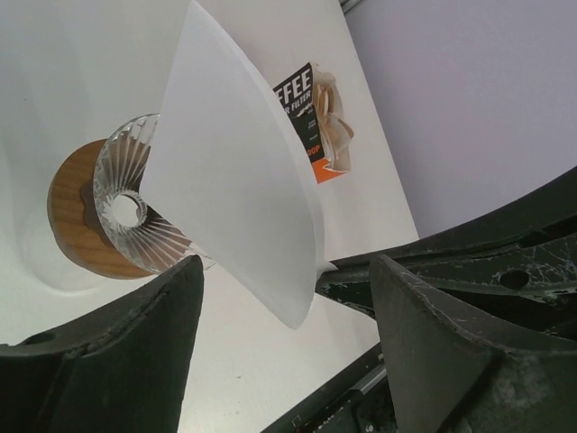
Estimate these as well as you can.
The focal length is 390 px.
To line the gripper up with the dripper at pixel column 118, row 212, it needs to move 4.7 inches left.
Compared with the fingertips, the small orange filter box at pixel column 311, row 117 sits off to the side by 1.1 inches right.
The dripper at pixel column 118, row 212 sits 10.6 inches from the camera.
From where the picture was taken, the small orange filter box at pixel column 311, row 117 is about 18.3 inches away.
